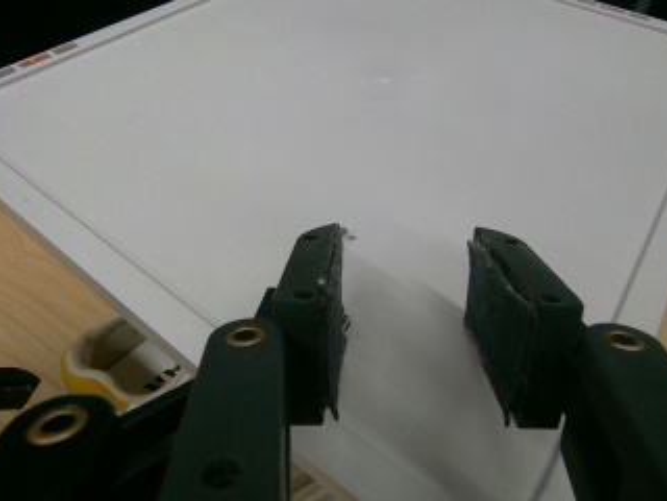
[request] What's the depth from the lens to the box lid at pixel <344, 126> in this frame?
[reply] roughly 6.5 in
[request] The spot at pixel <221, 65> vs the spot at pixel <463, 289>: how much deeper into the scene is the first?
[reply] roughly 3.5 in
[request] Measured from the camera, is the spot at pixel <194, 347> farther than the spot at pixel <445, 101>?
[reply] no
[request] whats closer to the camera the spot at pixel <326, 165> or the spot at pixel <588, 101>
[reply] the spot at pixel <326, 165>
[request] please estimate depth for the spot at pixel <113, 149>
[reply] roughly 6.3 in
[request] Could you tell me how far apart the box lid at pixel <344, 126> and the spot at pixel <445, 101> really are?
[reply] roughly 1.7 in
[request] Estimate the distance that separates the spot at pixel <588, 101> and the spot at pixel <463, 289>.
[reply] roughly 4.7 in
